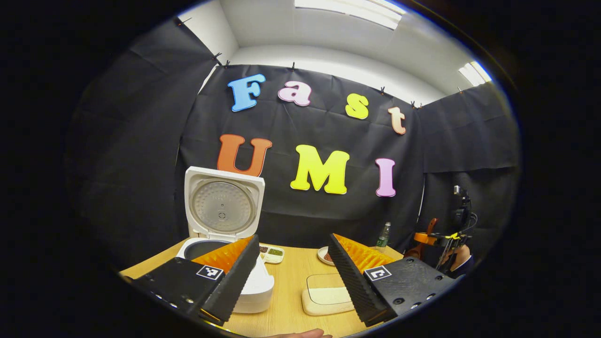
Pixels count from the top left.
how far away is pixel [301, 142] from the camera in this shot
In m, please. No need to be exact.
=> 0.84
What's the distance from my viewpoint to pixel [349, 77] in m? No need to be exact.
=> 0.92
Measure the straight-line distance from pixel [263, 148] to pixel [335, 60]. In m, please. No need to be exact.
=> 1.11
